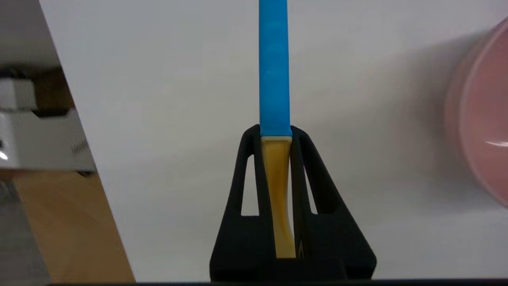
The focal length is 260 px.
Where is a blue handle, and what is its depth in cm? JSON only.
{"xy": [274, 50], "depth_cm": 11.0}
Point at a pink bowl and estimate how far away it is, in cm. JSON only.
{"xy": [477, 98], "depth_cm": 20.9}
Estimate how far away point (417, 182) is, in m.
0.235
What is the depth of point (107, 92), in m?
0.291
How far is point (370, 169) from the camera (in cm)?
24.2
